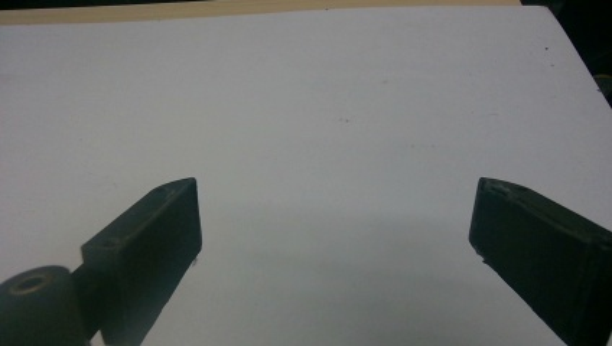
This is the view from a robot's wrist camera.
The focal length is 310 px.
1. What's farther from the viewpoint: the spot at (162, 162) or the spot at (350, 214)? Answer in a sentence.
The more distant is the spot at (162, 162).
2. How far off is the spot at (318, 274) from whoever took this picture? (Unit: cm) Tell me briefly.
Somewhere near 15.3 cm.
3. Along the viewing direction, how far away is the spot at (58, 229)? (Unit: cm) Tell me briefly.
Depth: 19.2 cm.
